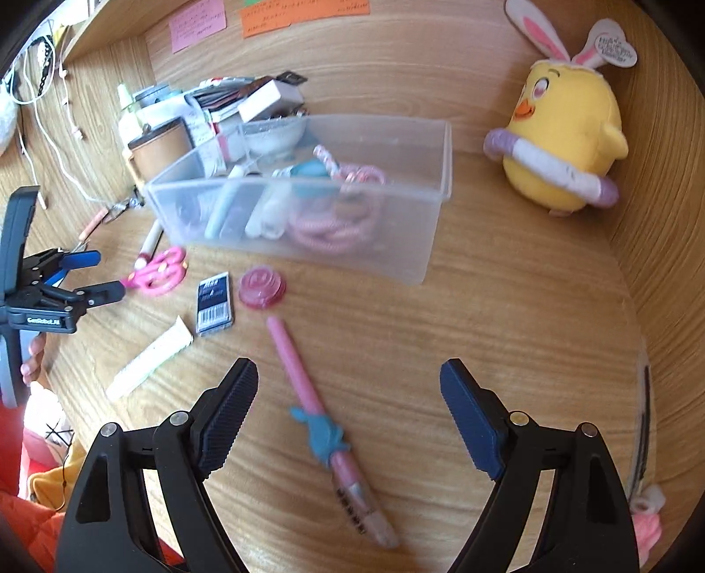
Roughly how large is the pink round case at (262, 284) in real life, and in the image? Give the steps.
True span ≈ 3.1 cm
Endpoints: (252, 308), (270, 267)
Span in pixels = √((270 − 252)² + (308 − 267)²) = 45 px
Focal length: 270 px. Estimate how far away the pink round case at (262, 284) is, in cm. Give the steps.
Depth = focal length × true span / span in pixels = 270 × 3.1 / 45 = 18.6 cm
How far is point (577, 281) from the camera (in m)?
0.169
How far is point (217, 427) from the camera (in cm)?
6.8
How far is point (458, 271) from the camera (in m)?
0.189
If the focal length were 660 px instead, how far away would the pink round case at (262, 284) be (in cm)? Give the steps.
Depth = focal length × true span / span in pixels = 660 × 3.1 / 45 = 45.5 cm
